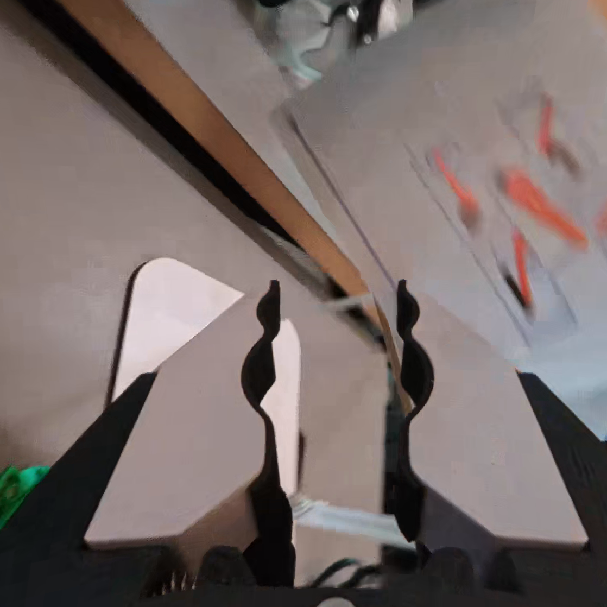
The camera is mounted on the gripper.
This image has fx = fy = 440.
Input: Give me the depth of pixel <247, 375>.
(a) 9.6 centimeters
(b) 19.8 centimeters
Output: a
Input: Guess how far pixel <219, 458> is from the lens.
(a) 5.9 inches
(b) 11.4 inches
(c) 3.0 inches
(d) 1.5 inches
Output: c
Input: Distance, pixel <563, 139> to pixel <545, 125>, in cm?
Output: 0.9 centimeters.
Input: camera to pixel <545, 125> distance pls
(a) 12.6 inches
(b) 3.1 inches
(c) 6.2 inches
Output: c
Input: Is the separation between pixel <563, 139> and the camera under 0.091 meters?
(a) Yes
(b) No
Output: b
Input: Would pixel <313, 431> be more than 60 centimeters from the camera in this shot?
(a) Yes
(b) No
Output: b
